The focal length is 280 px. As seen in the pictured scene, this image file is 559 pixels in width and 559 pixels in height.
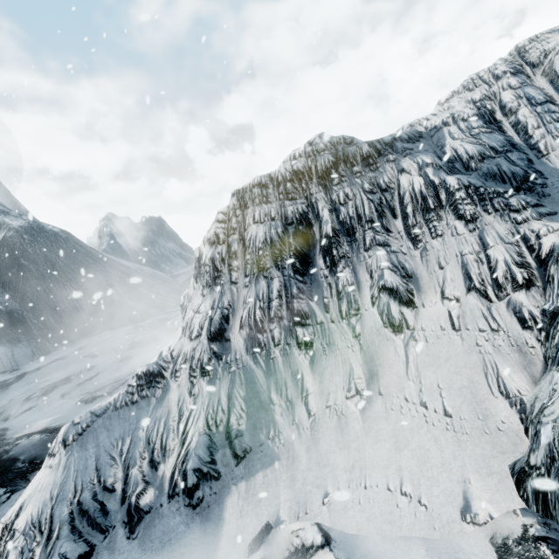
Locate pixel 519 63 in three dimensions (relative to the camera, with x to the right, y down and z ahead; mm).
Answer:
(6035, -5441, 7035)

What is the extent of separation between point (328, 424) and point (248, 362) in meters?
1.75

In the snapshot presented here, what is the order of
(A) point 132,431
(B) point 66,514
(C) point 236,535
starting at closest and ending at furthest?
(C) point 236,535 → (B) point 66,514 → (A) point 132,431

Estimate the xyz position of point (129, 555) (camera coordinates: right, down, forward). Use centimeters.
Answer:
(-179, 330, 333)

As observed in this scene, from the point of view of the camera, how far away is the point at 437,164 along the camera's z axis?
5.59 metres

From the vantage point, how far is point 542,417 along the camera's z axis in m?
2.87

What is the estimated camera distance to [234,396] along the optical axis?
15.3 feet

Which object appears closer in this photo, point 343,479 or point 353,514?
point 353,514

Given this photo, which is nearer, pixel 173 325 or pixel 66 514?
pixel 66 514

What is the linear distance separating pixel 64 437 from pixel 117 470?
127 centimetres

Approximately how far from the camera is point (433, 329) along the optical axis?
4277mm

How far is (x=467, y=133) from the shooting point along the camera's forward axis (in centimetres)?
639

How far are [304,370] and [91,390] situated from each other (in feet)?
28.3

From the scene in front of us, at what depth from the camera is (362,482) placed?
129 inches

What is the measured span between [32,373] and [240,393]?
1537 cm

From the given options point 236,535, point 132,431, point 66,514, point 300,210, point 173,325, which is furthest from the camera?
point 173,325

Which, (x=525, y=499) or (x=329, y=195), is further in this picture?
(x=329, y=195)

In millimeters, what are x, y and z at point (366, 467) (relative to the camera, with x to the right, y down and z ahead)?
(1054, 2283, 3391)

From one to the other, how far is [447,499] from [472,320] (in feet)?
7.65

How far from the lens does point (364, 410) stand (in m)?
3.96

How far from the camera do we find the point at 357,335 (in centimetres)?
478

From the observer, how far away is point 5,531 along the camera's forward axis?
368 centimetres

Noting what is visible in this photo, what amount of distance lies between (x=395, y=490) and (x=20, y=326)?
79.6 ft
